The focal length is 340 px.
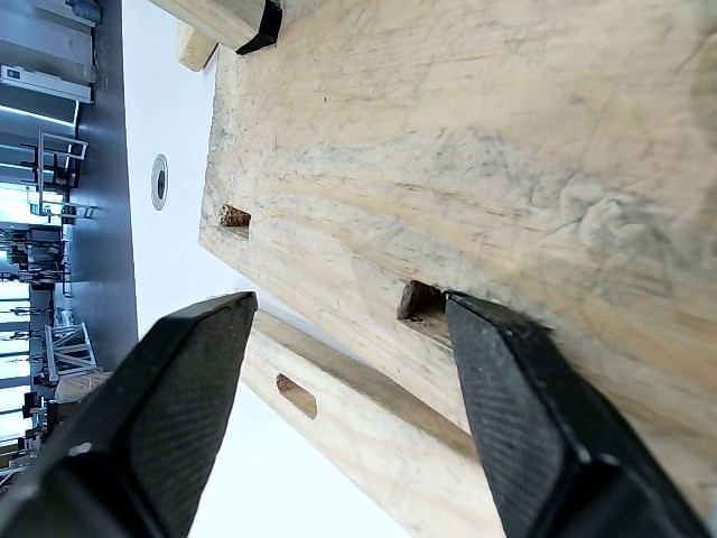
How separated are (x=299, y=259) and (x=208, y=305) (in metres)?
0.068

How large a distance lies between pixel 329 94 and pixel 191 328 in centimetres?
10.1

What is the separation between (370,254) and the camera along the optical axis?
119mm

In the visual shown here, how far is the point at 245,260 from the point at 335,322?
0.070m

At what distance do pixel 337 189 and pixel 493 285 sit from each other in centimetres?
6.7

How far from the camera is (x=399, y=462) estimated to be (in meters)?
0.116

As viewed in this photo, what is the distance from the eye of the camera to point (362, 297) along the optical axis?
121 millimetres

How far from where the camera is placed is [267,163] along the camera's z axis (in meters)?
0.161

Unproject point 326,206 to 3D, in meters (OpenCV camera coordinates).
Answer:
(-0.012, -0.031, 0.133)

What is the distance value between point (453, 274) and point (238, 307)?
61 millimetres

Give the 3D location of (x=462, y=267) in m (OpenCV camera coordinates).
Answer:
(0.030, -0.005, 0.097)

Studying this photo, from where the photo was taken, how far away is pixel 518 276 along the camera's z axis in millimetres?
87

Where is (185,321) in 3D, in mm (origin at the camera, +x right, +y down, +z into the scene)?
(-35, 7, 69)

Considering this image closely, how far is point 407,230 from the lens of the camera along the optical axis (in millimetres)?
109

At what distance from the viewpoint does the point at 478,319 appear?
0.076 m

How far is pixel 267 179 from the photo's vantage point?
0.161 m

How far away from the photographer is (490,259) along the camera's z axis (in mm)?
92

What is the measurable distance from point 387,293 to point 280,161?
83 millimetres
